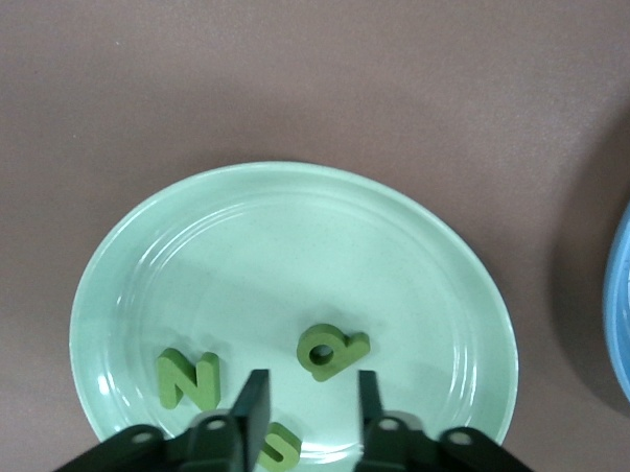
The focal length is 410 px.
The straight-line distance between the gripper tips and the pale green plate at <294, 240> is 2.8 in.
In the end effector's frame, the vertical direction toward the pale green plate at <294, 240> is up.
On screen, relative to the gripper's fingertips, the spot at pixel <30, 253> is higher.
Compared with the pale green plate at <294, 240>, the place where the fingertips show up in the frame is lower.
